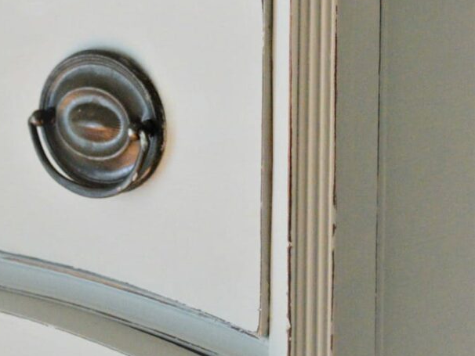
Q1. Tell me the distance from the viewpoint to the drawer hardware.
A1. 55.8 centimeters

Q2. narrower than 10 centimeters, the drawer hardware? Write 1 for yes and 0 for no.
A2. 1

